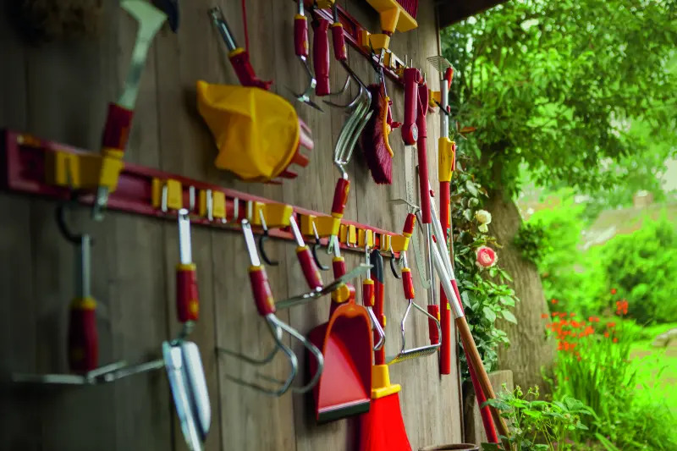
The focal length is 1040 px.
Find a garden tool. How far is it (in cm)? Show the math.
Pixel: (445, 198)
Edge pixels: (443, 58), (445, 373)
Apparent size = √((445 − 443)² + (373 − 58)²) = 315 px
Physical size ≈ 121.7 cm
Depth = focal length × physical size / apparent size = 1040 × 121.7 / 315 = 401.8 cm
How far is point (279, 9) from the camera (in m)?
2.933
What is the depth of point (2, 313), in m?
2.182
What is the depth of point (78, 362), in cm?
218.7
